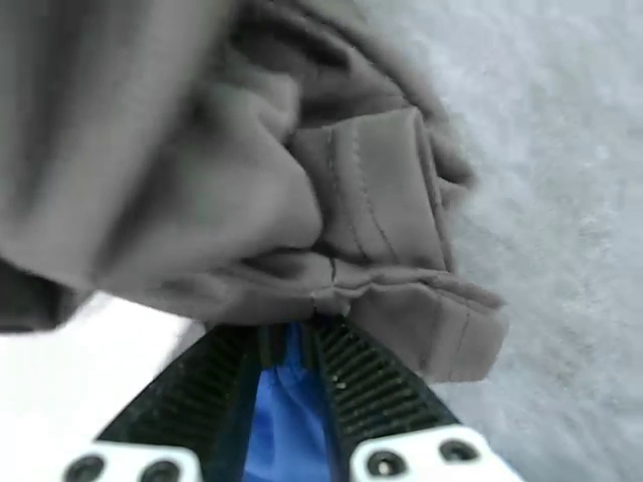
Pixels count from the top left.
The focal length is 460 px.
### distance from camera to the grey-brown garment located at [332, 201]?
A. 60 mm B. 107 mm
B.

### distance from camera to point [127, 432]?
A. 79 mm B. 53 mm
A.

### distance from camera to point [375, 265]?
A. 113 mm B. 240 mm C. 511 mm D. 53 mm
A.

